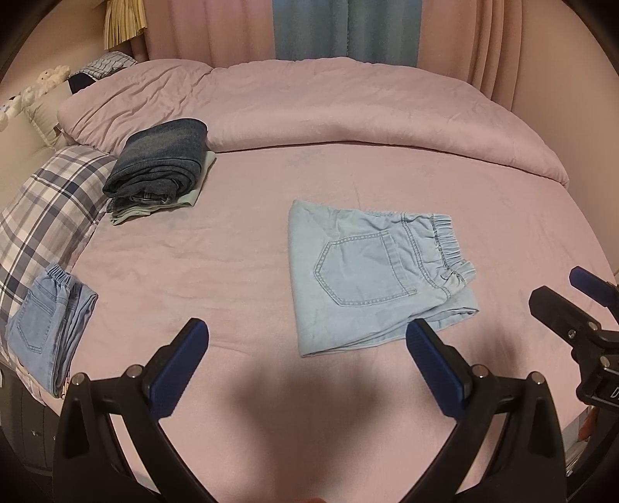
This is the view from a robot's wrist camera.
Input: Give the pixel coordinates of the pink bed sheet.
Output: (231,252)
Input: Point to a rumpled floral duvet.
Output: I can't tell, because I don't see any rumpled floral duvet.
